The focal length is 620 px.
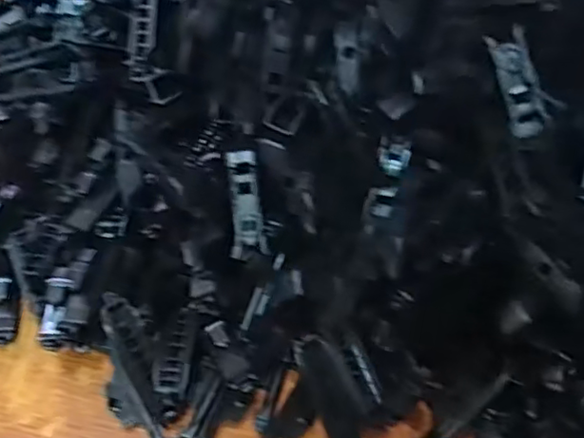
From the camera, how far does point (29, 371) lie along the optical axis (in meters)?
0.366

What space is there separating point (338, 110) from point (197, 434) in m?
0.203

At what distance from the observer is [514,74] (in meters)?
0.365

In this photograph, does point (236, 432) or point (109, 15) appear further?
point (109, 15)

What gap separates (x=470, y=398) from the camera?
369mm

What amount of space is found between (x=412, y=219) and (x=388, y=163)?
41 mm

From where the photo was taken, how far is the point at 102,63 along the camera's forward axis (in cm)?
41.9

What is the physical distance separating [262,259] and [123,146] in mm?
110

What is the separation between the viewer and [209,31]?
1.213 ft

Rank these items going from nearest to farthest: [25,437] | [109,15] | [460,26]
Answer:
[25,437] < [460,26] < [109,15]

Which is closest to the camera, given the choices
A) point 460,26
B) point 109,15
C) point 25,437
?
point 25,437

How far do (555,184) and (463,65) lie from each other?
0.300 ft

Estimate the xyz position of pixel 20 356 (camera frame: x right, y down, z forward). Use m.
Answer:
(-0.170, 0.086, 0.369)

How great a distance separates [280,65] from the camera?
373 mm

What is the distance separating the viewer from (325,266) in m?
0.363

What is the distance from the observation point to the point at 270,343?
14.37 inches

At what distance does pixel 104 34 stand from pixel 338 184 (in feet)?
0.651

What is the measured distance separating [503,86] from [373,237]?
0.111 metres

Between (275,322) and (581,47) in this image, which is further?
(581,47)

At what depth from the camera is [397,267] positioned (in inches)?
13.43

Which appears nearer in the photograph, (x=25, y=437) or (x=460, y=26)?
(x=25, y=437)

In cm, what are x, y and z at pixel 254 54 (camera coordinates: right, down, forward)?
(-2.3, -9.6, 37.2)

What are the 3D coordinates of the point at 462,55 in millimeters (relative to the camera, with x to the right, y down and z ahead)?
(96, -92, 372)
